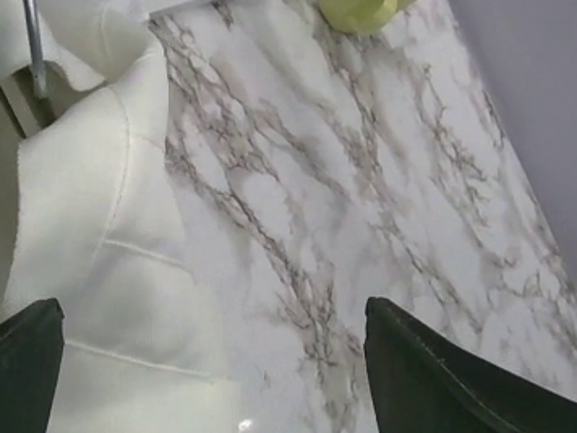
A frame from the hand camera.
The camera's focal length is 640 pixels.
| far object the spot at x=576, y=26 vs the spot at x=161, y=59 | spot at x=576, y=26 |
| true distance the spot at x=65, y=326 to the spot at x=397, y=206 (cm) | 52.9 |
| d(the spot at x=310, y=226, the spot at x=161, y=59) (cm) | 39.6 |
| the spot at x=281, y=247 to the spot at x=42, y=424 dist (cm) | 45.2 |
